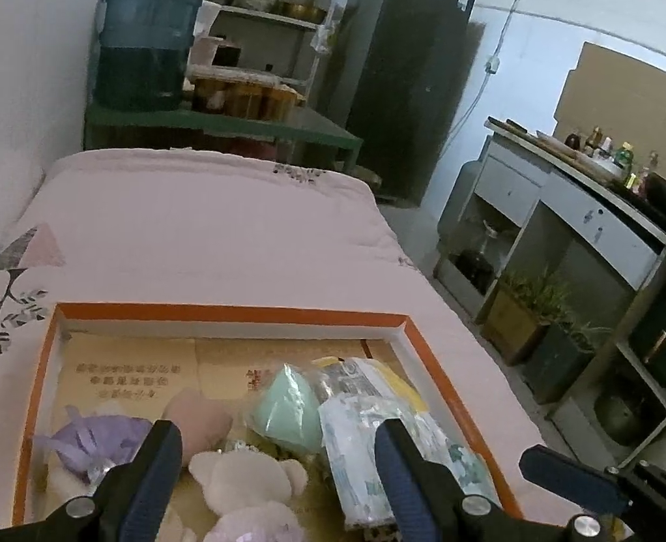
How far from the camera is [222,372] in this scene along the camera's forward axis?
0.905 ft

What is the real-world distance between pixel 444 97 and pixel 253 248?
2.27 meters

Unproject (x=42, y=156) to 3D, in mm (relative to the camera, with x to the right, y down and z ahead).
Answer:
(-461, -207, 511)

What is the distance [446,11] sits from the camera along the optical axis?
1899 millimetres

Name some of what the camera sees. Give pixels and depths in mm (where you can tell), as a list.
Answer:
- purple sachet (96,442): 165 mm
- orange-rimmed box (233,316): 299 mm
- dark fridge (406,70): 2080 mm
- blue water jug (145,44)
- counter (611,233): 1019 mm

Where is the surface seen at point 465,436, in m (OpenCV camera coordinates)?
(0.104, 0.121, 0.275)

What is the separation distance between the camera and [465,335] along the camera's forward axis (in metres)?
0.45

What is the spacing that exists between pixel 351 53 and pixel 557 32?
117.8 centimetres

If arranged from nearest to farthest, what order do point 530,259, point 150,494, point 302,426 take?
point 150,494
point 302,426
point 530,259

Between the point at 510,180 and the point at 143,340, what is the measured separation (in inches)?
57.88

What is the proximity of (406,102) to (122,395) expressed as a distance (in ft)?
7.63

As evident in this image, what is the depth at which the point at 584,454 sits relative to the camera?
1055mm

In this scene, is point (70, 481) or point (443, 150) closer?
point (70, 481)

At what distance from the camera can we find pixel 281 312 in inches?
12.37

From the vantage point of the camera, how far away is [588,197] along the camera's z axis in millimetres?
1091

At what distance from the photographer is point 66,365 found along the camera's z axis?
0.23 meters

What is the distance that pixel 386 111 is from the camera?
218.5 cm

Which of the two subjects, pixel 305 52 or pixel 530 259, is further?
pixel 305 52
